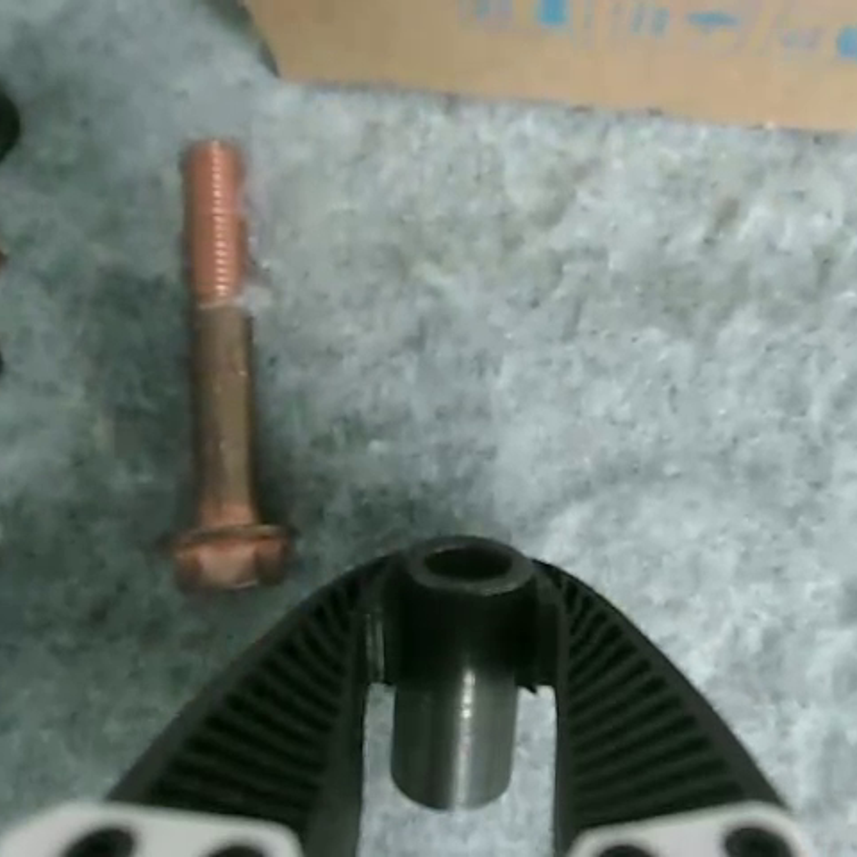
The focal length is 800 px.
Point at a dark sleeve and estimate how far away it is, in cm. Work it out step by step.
Pixel: (452, 686)
Edges: (462, 538), (462, 807)
Size in pixels = 807 - 538 = 269 px
Real size ~ 3.6 cm
Depth = focal length * real size / size in pixels = 800 * 3.6 / 269 = 10.7 cm
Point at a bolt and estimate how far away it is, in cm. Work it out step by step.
Pixel: (225, 382)
Edges: (232, 143), (232, 588)
Size in pixels = 588 - 143 = 445 px
Real size ~ 7.3 cm
Depth = focal length * real size / size in pixels = 800 * 7.3 / 445 = 13.1 cm
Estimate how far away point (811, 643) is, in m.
0.132
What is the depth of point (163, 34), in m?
0.143
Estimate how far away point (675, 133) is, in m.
0.142
